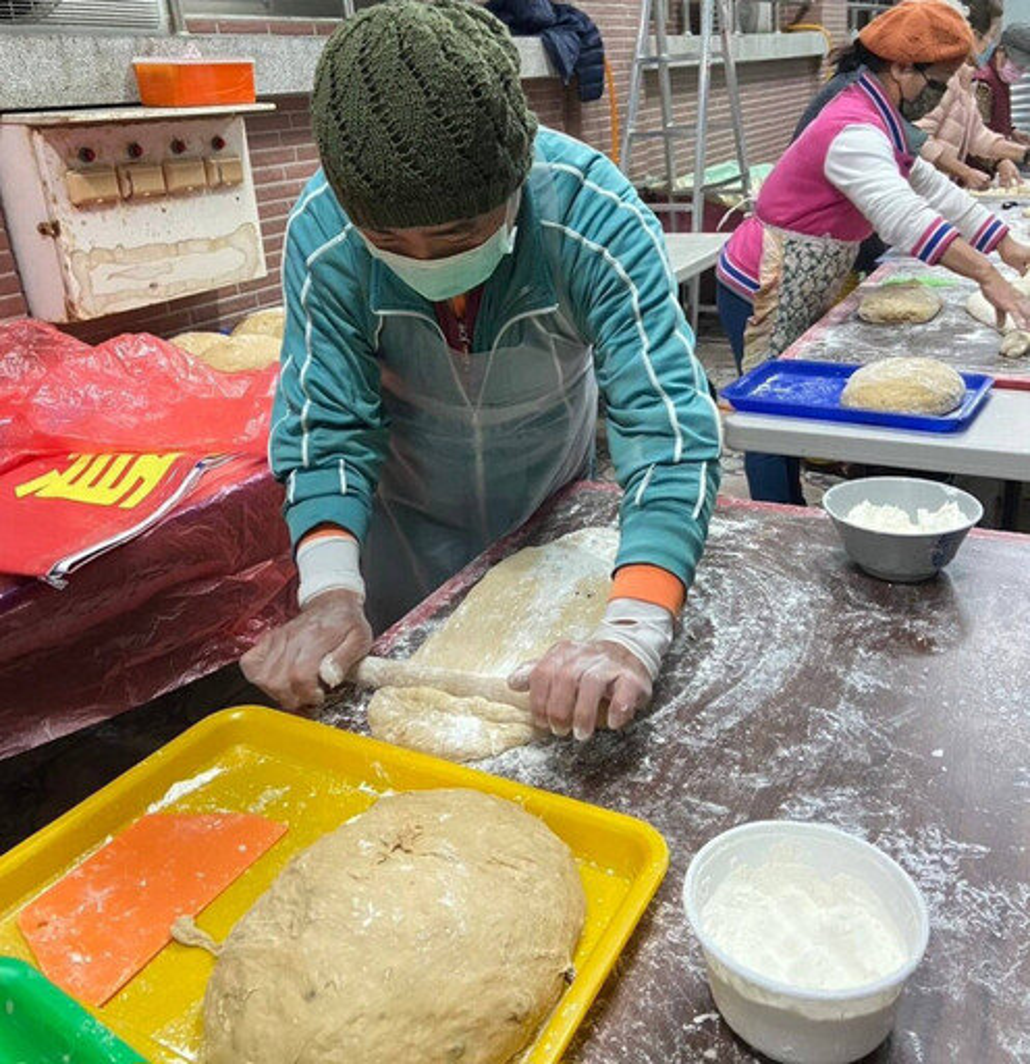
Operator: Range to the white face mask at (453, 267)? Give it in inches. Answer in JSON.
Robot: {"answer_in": 58.7}
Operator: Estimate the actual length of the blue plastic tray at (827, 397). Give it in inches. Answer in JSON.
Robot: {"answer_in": 16.2}
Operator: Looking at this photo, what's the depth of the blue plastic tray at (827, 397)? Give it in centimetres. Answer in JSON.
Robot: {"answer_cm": 229.3}
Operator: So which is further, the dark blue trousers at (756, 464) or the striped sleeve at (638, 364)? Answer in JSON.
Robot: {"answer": "dark blue trousers"}
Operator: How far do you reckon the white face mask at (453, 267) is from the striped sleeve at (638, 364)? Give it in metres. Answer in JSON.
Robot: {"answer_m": 0.218}
